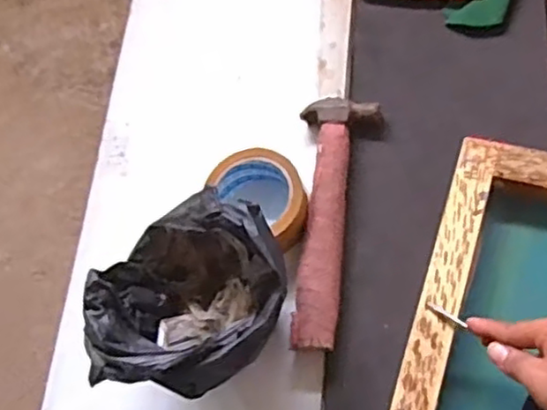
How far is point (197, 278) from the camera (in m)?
0.52
